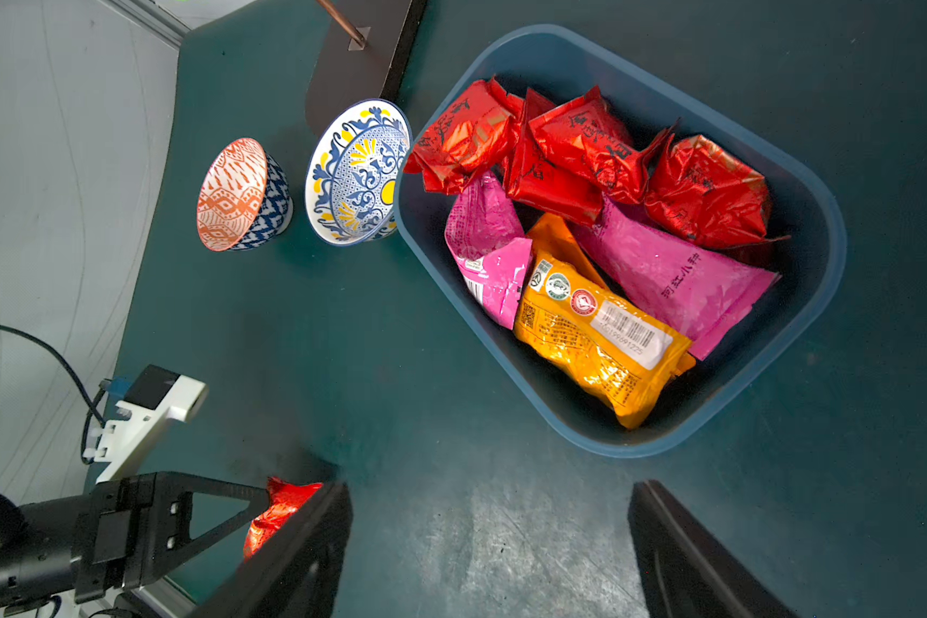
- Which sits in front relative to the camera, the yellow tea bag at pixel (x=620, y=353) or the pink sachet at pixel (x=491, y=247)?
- the yellow tea bag
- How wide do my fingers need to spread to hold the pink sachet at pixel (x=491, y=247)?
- 4.4cm
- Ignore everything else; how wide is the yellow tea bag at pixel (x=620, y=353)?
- 5.1cm
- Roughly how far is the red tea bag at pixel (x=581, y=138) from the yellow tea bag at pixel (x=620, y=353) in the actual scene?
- 11.9cm
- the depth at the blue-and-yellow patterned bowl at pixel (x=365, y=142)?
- 34.1cm
